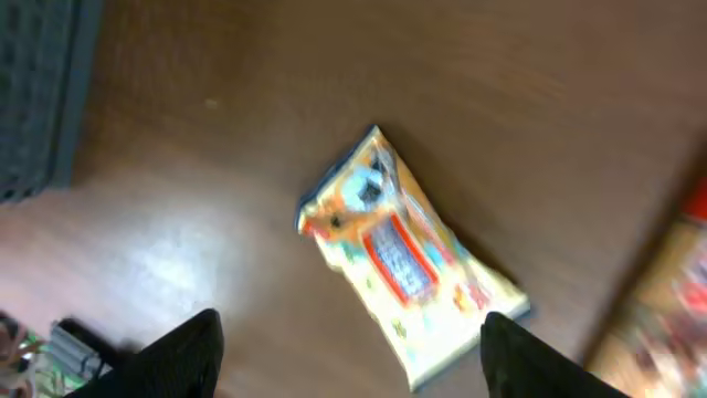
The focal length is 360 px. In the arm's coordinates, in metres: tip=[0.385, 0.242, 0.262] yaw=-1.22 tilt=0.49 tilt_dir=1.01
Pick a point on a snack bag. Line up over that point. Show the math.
Snack bag: pixel (431, 292)
Going straight down, the gripper lands at: (435, 224)
Offset right in the picture: about -0.003 m
Offset up in the picture: about -0.063 m
Picture right, in the arm's axes = (cos(yaw), sin(yaw)) = (cos(-1.22), sin(-1.22)) = (0.344, -0.939)
Picture up, in the arm's axes = (-sin(yaw), cos(yaw)) = (0.939, 0.344)
Move = offset right * picture right + offset up * picture up = -0.003 * (0.344, -0.939) + (-0.063) * (0.939, 0.344) = (-0.060, -0.019) m
Goal = tip + move = (0.385, 0.242) + (-0.060, -0.019) = (0.325, 0.223) m
Distance to move = sqrt((-0.060)^2 + (-0.019)^2) = 0.063 m
Lined up before moving (within 0.02 m)? 0.063 >= 0.02, so no
